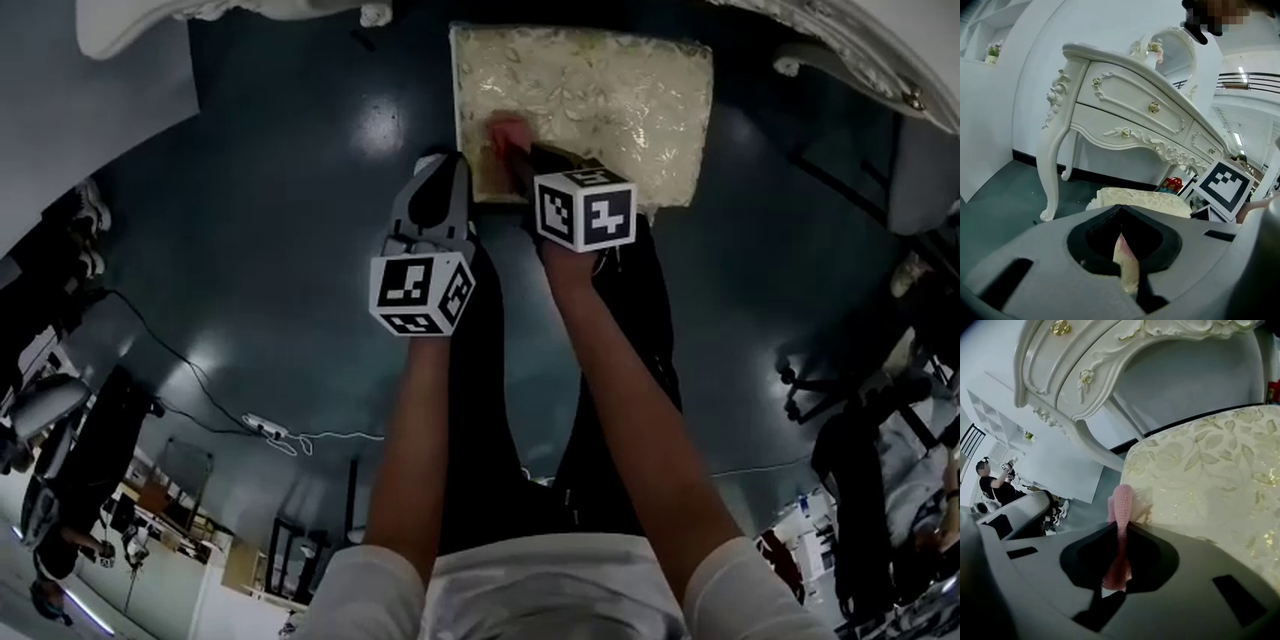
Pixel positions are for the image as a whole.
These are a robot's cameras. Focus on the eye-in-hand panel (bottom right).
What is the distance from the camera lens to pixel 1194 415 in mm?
430

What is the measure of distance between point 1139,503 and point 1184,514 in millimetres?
51

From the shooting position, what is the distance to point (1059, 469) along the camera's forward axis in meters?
0.79

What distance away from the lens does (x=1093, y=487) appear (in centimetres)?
101.6

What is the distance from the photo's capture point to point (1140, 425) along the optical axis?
0.65 metres

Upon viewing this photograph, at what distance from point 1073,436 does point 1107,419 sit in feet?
1.59

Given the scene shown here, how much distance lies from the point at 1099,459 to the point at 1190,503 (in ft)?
1.19

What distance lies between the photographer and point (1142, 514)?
101 millimetres

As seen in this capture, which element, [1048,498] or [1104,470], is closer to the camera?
[1048,498]

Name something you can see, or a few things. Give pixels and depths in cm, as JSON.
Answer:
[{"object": "cloth", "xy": [1120, 502], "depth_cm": 10.6}]

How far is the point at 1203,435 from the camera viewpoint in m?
0.08

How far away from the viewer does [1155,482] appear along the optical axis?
0.349 ft

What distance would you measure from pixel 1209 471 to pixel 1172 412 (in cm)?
63.8

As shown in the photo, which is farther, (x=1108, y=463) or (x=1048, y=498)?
(x=1108, y=463)

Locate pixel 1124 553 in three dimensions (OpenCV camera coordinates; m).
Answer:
(0.005, 0.086, 0.095)

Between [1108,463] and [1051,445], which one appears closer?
[1108,463]

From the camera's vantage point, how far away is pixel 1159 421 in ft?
1.85

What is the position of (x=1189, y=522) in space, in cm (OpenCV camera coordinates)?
(5.9, 3.8, 6.6)
